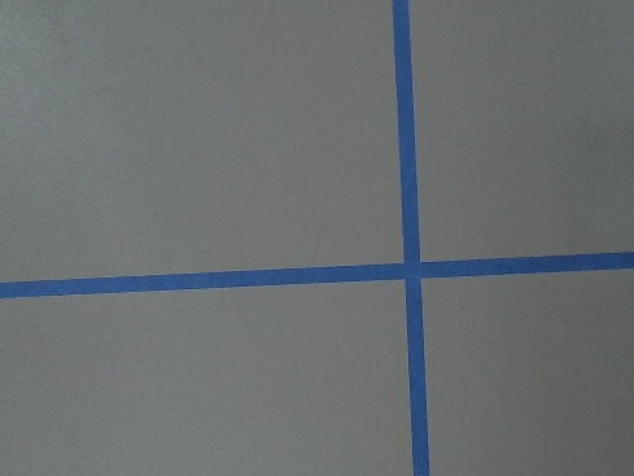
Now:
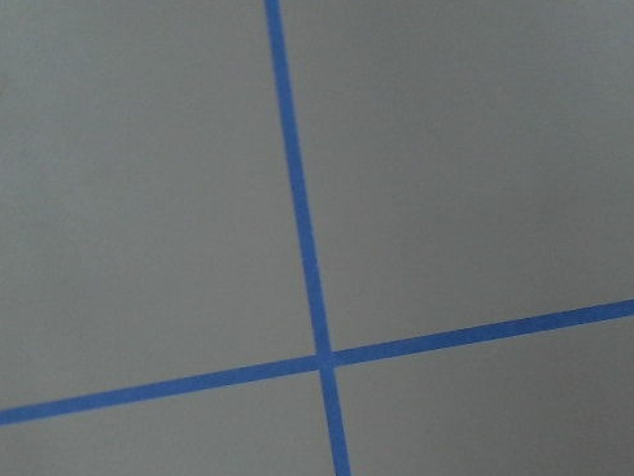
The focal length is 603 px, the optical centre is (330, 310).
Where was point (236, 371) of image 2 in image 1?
[319, 270]
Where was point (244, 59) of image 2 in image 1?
out of view
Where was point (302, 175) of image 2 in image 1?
[415, 71]
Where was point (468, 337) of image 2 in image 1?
[567, 264]
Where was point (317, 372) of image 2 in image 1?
[402, 281]
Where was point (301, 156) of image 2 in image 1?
[416, 50]
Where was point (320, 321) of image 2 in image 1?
[414, 228]
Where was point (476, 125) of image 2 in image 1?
[610, 38]
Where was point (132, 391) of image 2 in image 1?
[210, 276]
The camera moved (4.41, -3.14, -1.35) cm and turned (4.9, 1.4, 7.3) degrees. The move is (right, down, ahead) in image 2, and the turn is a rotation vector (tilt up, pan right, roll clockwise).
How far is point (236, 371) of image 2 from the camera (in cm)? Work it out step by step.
In image 1: (319, 270)
Lens distortion: small
Corrected for the turn = (319, 270) rotated by (-4.9, -1.4, -7.3) degrees = (303, 324)
Shift in x = 303 - 236 = 67 px
Pixels from centre = 303 - 330 = -27 px
Depth = (focal length * move right - pixels from centre * move ahead) / shift = (603 * 4.41 - (-27) * (-1.35)) / 67 = (2659.23 - 36.45) / 67 = 2622.78 / 67 = 39.1 cm
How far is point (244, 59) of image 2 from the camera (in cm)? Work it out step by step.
In image 1: out of view, so can't triangulate
Depth: about 40.4 cm
